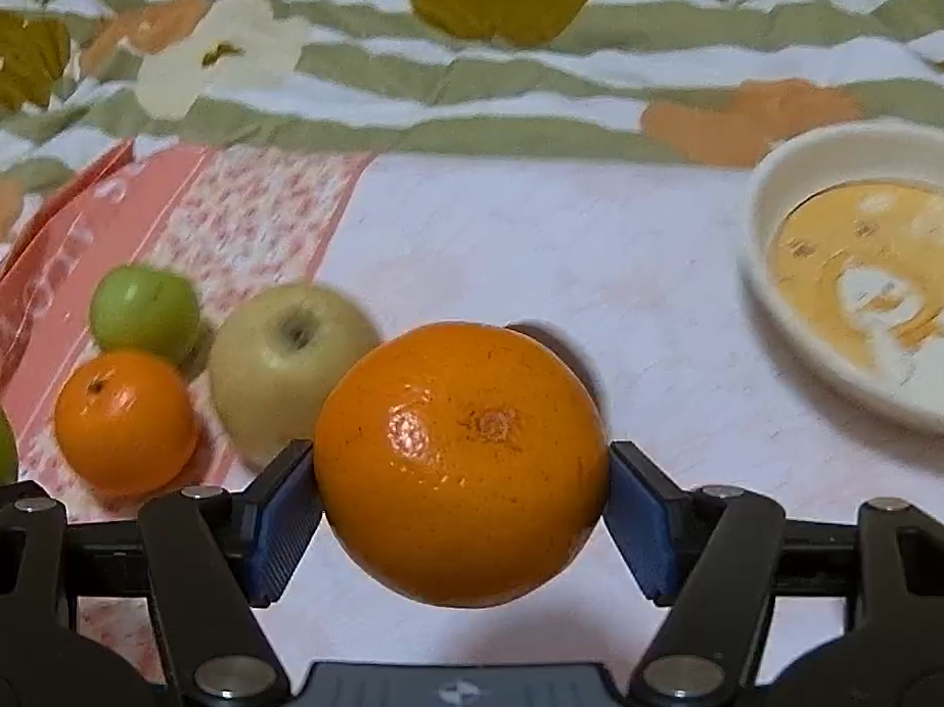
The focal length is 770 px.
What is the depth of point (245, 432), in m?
0.27
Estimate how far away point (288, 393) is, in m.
0.26
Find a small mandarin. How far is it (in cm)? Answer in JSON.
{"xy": [126, 422], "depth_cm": 26.6}
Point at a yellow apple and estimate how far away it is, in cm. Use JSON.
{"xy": [285, 362], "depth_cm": 26.3}
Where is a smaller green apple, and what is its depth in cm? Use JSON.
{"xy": [146, 313], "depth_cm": 30.9}
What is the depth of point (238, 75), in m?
0.90
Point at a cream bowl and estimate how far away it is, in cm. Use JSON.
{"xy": [771, 202], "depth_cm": 34.2}
